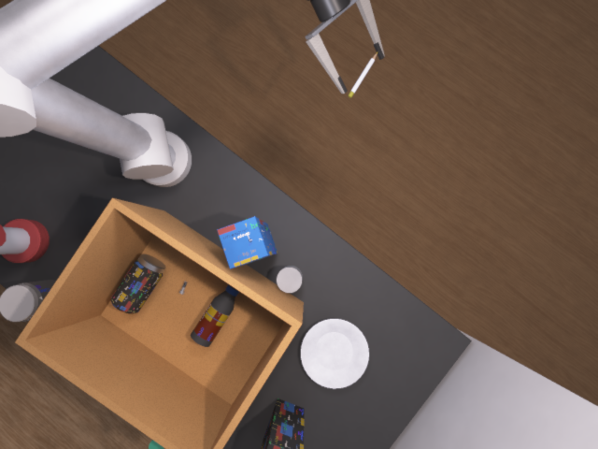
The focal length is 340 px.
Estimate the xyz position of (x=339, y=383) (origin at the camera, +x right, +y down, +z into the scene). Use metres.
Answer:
(0.092, 0.360, 0.769)

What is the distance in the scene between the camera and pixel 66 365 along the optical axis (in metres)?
0.595

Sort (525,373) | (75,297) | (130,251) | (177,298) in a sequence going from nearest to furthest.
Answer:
(525,373), (75,297), (130,251), (177,298)

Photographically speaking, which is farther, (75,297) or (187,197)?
(187,197)

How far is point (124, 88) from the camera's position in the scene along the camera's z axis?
84.5 cm

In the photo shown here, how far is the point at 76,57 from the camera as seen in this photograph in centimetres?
42.7

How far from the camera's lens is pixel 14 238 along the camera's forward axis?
2.457ft

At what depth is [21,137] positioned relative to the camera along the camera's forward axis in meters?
0.843

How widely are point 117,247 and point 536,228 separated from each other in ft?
5.033

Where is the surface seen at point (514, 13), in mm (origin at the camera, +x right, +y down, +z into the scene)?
(931, -911, 1471)

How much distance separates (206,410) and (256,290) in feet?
1.028

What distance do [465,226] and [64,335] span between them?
4.571 feet

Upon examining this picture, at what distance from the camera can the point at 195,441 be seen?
0.612 metres

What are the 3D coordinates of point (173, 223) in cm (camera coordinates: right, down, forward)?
(-27.2, -0.3, 73.8)

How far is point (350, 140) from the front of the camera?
4.767ft

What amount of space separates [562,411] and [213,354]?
659 mm

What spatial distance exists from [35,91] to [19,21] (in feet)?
0.277

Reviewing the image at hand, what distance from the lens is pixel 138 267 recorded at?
2.445 feet

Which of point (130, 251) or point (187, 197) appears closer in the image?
point (130, 251)

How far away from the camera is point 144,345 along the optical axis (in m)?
0.798

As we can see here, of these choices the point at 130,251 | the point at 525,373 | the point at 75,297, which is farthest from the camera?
the point at 130,251

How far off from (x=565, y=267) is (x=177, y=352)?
1511mm
